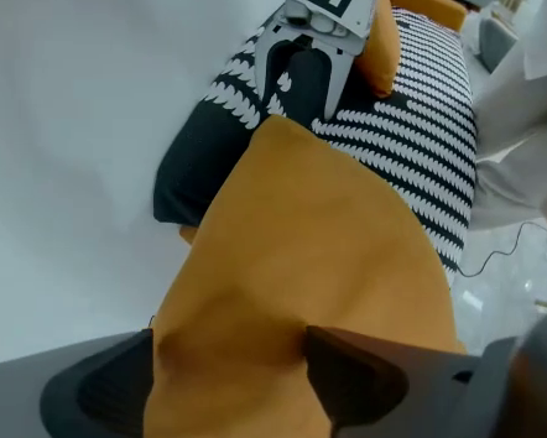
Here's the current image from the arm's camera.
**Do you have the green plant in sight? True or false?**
False.

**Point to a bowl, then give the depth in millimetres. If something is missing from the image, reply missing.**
missing

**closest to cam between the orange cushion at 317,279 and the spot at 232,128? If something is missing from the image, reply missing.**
orange cushion at 317,279

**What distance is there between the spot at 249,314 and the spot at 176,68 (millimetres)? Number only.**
339

